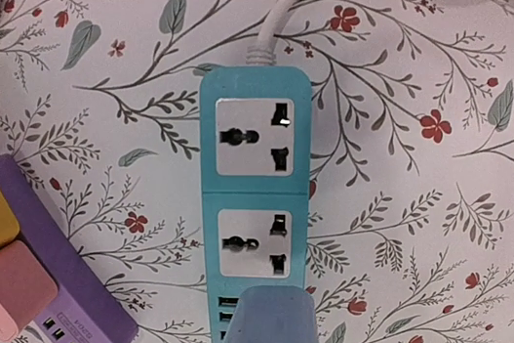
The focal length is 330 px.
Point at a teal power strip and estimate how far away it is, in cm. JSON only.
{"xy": [275, 188], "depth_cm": 14.7}
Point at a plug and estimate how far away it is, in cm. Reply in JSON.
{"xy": [9, 288], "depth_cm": 13.4}
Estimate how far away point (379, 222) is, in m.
0.180
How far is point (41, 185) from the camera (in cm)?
18.6
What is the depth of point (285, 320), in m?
0.089
